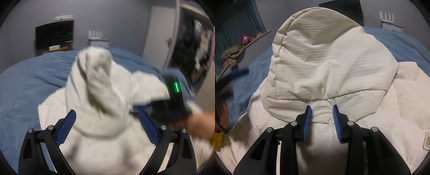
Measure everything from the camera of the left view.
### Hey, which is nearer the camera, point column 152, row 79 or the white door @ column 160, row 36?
Should be point column 152, row 79.

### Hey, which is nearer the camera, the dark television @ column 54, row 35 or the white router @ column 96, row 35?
Should be the dark television.

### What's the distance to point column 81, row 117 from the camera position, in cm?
About 17.2 cm.

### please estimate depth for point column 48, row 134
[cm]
Maybe 5.3 cm.

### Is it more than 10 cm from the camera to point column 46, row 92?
Yes.

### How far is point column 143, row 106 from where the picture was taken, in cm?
Around 19.7 cm.

